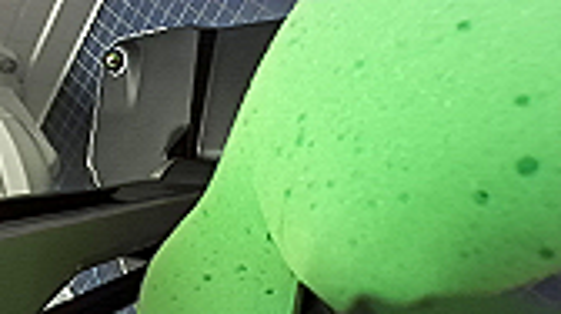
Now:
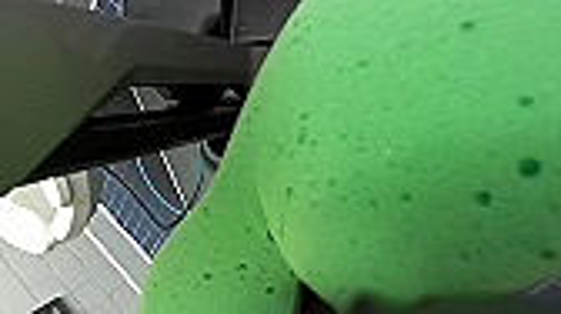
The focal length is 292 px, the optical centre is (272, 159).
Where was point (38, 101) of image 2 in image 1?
out of view
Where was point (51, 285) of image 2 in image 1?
out of view
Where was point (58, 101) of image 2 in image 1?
out of view
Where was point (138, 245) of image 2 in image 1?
out of view
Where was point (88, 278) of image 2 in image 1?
out of view
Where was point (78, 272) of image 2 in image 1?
out of view
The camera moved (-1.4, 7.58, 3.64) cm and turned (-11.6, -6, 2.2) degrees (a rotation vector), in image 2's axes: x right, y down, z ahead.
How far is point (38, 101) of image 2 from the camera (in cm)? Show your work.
In image 1: out of view, so can't triangulate
Depth by eye ≈ 11.9 cm
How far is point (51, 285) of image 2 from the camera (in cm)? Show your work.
In image 1: out of view, so can't triangulate
Depth by eye ≈ 94.1 cm
